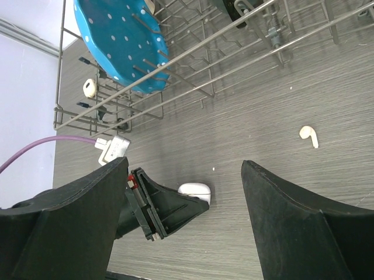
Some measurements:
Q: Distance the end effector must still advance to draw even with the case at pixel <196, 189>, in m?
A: 0.093 metres
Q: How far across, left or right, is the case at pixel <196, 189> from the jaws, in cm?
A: Right: 1.5 centimetres
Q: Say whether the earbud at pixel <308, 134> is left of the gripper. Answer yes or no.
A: No
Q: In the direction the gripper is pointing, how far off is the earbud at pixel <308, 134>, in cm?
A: 11.6 centimetres
